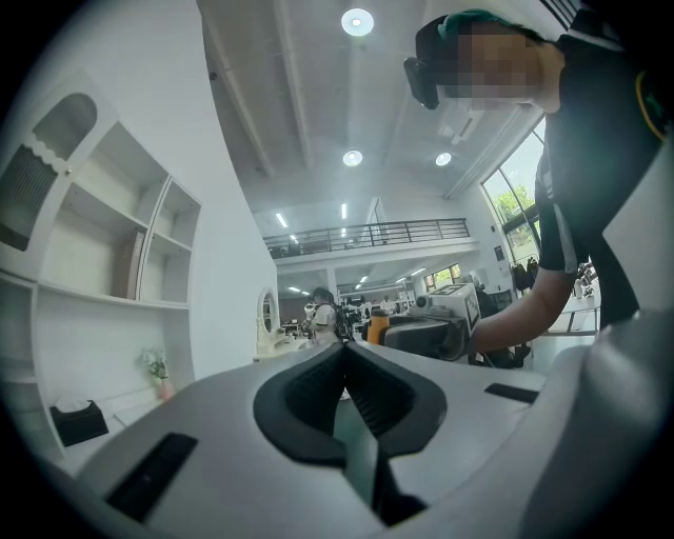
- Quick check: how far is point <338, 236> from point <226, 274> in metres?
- Around 4.92 meters.
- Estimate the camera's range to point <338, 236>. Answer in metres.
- Around 6.03 meters.
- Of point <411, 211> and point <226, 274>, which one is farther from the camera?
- Point <411, 211>.
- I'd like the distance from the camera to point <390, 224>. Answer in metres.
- Around 5.98 meters.
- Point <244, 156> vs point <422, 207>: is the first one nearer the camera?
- Yes.
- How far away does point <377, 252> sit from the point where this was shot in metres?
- Around 5.28 meters.
